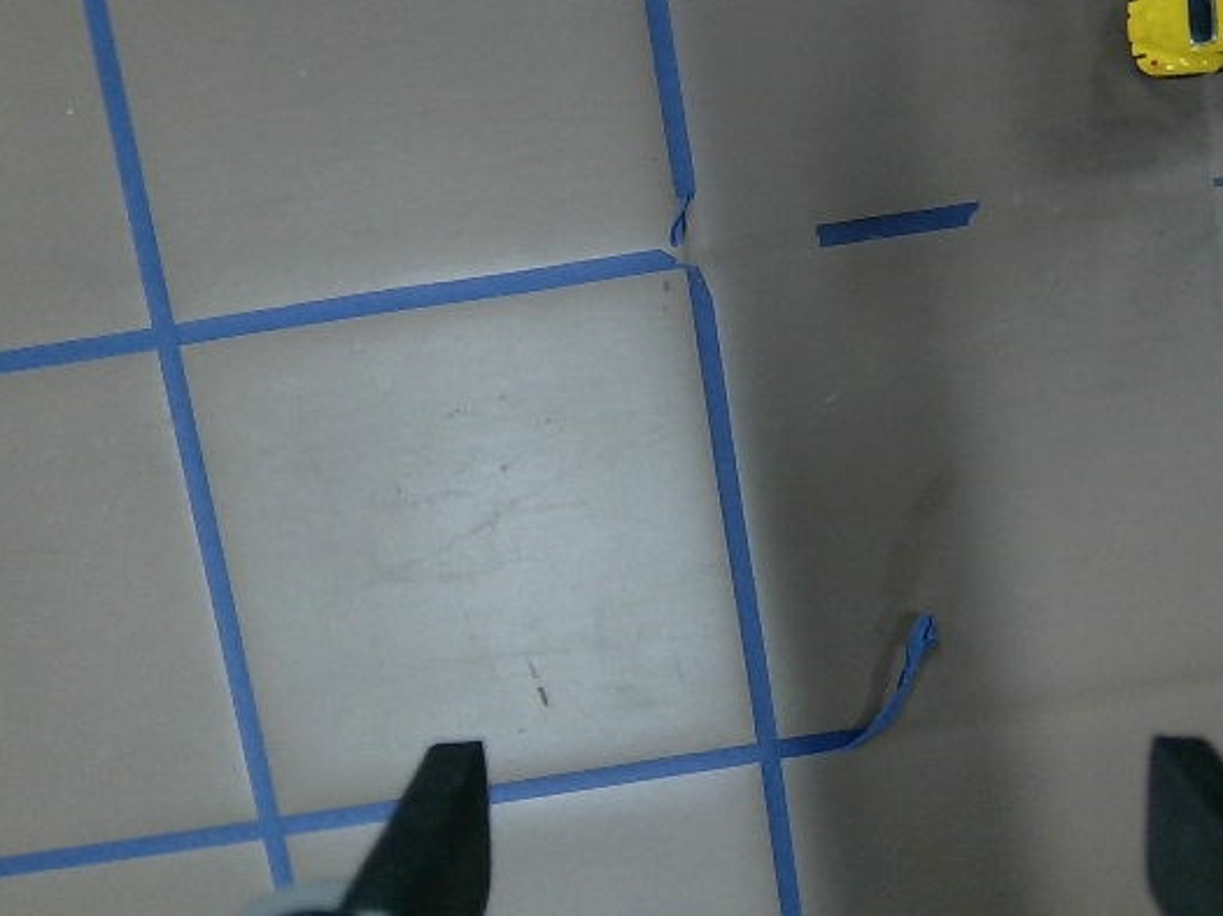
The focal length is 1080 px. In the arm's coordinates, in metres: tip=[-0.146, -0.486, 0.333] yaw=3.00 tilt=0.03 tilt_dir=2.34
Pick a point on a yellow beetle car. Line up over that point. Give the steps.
Yellow beetle car: pixel (1203, 17)
Where the gripper would land: (748, 392)
Offset right in the image ≈ 0.189 m
Offset up in the image ≈ 0.162 m
Image right, in the arm's axes = (cos(yaw), sin(yaw)) = (cos(3.00), sin(3.00)) = (-0.990, 0.141)
Image up, in the arm's axes = (-sin(yaw), cos(yaw)) = (-0.141, -0.990)
Move = offset right × image right + offset up × image up = 0.189 × (-0.990, 0.141) + 0.162 × (-0.141, -0.990) = (-0.210, -0.134) m
Target = tip + move = (-0.146, -0.486) + (-0.210, -0.134) = (-0.356, -0.620) m
Length of the move = √((-0.210)² + (-0.134)²) = 0.249 m
Already lined up (within 0.02 m)? 0.249 ≥ 0.02, so no
